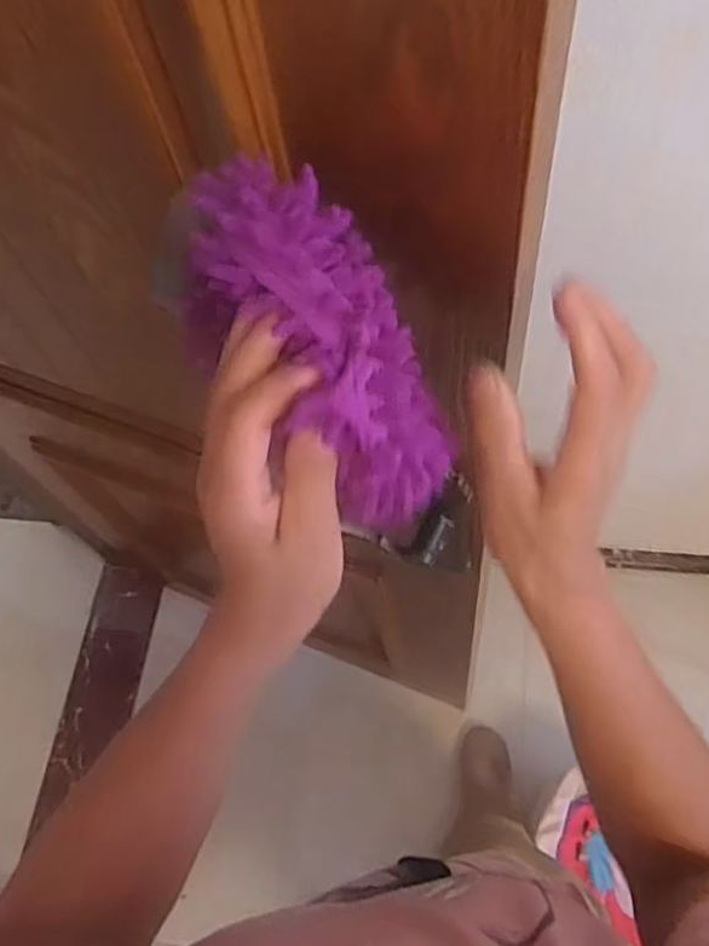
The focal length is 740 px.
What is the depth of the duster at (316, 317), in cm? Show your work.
Opposite edges: (213, 169), (410, 523)
Physical size ≈ 17.3 cm
Size in the image = √((410 − 213)² + (523 − 169)²) = 405 px
Distance = focal length × physical size / size in the image = 740 × 17.3 / 405 = 31.6 cm
